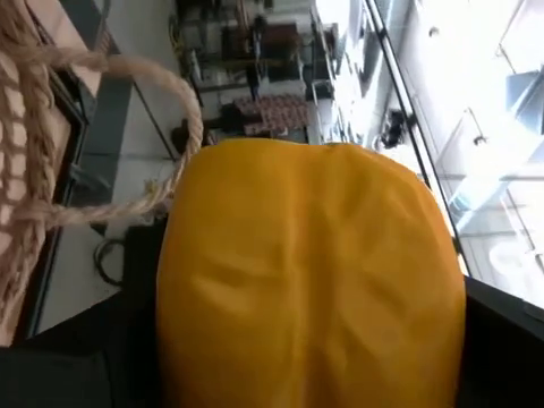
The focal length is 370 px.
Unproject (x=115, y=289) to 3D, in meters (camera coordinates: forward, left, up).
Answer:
(2.343, 1.006, -0.549)

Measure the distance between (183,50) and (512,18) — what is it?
3429 mm

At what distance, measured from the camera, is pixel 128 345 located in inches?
2.57

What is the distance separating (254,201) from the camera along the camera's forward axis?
78 mm

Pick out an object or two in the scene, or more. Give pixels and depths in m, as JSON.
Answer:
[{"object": "yellow fruit", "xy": [305, 272], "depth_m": 0.072}]

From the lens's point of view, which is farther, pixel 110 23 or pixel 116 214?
pixel 110 23

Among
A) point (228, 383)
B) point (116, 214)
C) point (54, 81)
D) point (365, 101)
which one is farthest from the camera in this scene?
point (365, 101)

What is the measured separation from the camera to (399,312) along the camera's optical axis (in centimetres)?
7.0

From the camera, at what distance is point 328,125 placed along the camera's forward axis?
16.297 feet

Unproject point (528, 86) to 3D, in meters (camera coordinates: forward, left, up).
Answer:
(2.232, -1.568, 0.716)

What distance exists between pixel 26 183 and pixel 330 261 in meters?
0.272

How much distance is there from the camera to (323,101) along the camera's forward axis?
4931 mm

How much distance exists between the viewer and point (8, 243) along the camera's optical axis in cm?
25.4

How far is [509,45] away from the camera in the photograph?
9.905 ft

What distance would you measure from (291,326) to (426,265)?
0.030 metres

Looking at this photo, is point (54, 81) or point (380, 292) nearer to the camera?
point (380, 292)

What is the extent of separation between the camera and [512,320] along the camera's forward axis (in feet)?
0.218

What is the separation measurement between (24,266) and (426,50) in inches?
186.20
